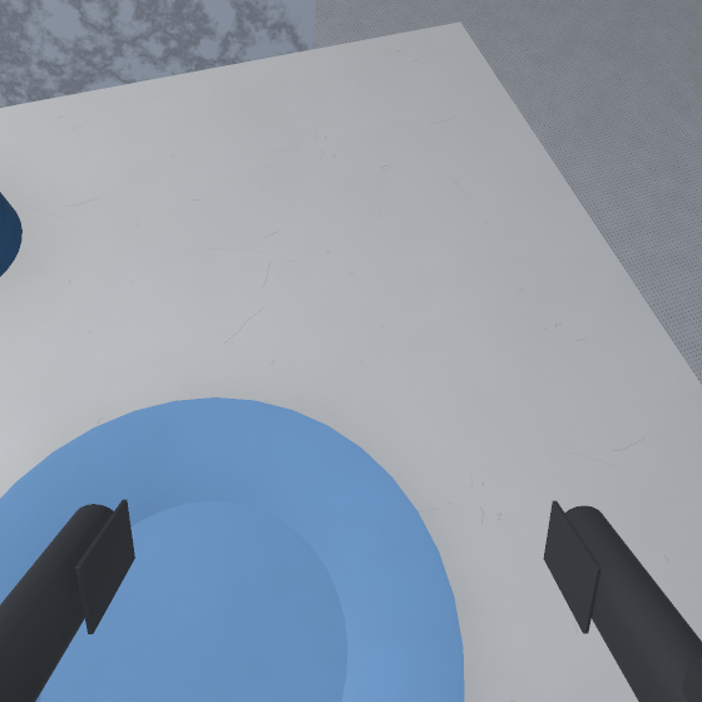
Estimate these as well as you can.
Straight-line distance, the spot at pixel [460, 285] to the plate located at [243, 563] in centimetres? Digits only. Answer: 17.2
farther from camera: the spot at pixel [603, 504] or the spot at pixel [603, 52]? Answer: spot at pixel [603, 52]
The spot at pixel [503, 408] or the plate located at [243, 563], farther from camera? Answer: spot at pixel [503, 408]
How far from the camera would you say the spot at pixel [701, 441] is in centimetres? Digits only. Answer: 24.8
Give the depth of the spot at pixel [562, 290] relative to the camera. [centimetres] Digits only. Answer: 27.9
